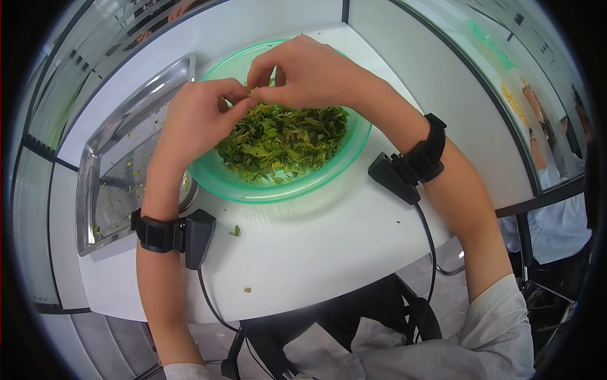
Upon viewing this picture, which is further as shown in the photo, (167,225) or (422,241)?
(422,241)

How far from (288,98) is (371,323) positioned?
0.413m

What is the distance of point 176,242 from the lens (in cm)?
17.7

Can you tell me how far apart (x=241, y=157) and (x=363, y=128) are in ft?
0.511

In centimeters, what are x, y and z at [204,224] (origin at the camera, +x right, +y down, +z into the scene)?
(-10.6, 4.1, 18.3)

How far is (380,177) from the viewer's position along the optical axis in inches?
8.34

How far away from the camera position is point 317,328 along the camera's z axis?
0.332m

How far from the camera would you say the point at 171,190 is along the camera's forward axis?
157 mm

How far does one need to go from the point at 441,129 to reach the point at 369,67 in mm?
217

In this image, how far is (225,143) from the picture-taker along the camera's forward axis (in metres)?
0.229

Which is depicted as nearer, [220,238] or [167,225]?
[167,225]

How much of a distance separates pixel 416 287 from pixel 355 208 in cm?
88.6

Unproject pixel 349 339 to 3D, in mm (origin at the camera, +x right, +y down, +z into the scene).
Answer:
(93, 317, 301)

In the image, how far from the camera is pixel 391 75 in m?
0.283

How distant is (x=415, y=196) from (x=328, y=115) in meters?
0.147

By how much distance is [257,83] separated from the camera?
0.659 feet

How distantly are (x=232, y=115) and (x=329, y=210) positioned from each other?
15.9 cm

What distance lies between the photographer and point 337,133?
227mm

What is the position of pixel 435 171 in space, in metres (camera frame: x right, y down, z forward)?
(0.123, -0.014, 0.152)

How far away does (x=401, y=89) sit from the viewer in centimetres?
27.5
